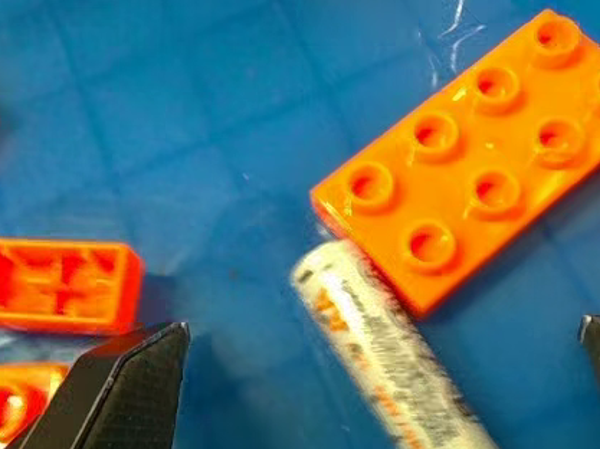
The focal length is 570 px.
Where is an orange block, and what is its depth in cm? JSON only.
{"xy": [491, 156], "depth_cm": 10.8}
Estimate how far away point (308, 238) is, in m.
0.115
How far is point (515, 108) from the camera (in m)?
0.111
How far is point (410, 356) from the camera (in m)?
0.094
